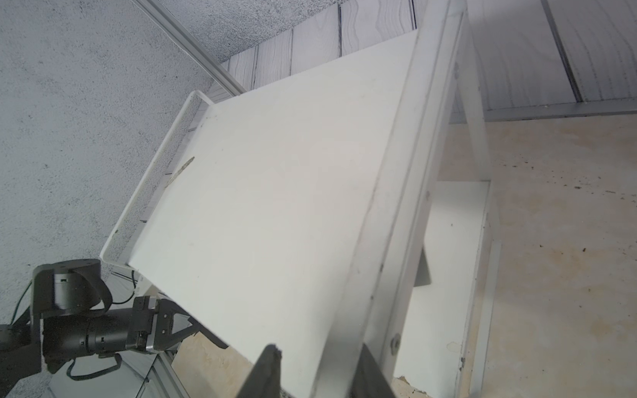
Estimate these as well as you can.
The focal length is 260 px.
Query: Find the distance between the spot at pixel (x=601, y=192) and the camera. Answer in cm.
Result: ~33.0 centimetres.
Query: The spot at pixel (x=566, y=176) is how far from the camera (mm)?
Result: ~358 millimetres.
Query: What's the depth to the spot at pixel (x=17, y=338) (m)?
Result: ~0.298 metres.
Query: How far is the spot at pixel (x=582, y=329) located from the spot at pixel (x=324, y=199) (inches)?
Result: ~14.1 inches.
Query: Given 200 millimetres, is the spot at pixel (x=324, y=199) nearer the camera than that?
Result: Yes.
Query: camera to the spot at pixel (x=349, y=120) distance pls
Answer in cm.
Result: ~15.1 centimetres.
